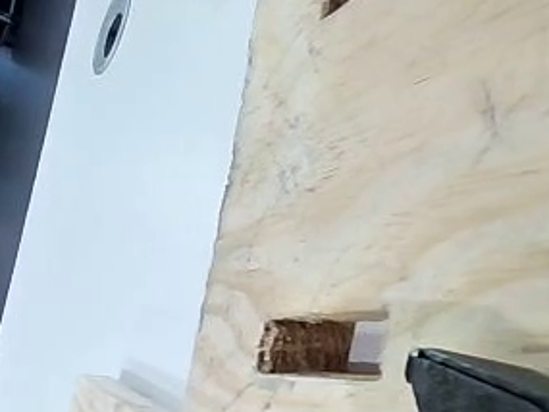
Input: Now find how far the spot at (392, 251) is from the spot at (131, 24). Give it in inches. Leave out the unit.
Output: 12.3
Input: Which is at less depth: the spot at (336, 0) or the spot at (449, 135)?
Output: spot at (449, 135)
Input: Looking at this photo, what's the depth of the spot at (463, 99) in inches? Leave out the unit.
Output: 4.9
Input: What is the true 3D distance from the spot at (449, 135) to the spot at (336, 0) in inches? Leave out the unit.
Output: 2.6
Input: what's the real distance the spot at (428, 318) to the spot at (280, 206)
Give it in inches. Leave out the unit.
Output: 2.3
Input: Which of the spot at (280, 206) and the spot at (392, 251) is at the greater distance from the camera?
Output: spot at (280, 206)
